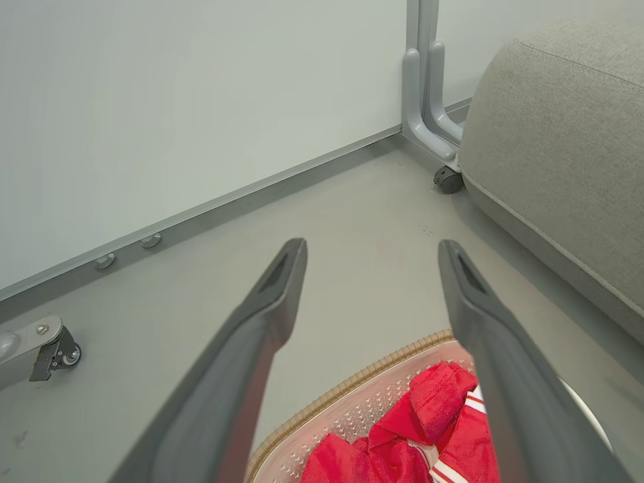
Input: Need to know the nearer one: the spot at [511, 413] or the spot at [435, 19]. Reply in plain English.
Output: That's the spot at [511, 413].
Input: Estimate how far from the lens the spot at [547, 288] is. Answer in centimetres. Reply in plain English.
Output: 48.6 centimeters.
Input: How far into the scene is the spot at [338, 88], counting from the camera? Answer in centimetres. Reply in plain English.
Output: Looks like 58.8 centimeters.
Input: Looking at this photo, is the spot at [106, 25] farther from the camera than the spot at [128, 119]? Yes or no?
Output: no
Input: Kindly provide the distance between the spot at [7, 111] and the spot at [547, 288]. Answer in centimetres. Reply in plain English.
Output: That's roughly 77.3 centimeters.
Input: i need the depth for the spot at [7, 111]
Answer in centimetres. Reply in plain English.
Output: 40.8 centimeters.
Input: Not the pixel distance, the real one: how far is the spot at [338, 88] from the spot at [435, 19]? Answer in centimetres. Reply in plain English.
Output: They're about 23.3 centimeters apart.
